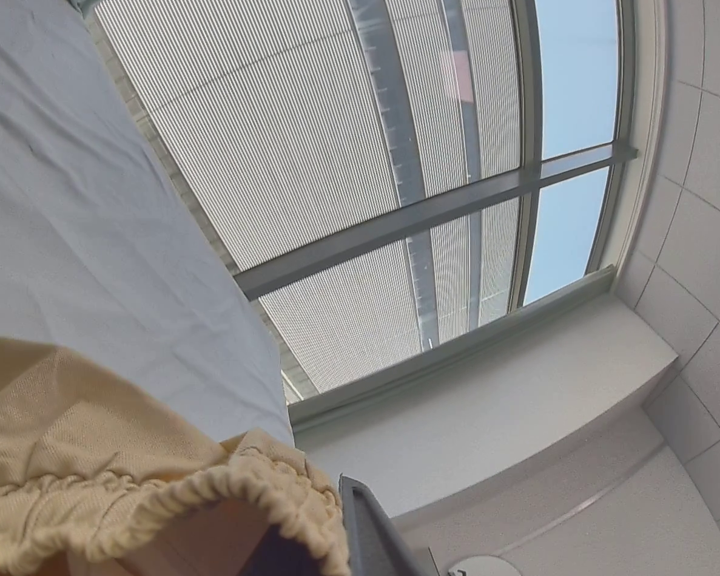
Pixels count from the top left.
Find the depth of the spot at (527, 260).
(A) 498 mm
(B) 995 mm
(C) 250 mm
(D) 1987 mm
D
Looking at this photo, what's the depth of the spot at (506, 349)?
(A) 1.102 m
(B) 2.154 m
B
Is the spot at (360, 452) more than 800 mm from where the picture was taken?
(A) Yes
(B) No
A
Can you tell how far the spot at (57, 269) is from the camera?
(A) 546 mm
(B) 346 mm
B
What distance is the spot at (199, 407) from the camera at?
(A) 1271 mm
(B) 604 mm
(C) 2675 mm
B
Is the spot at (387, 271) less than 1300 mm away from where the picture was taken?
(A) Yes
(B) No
B
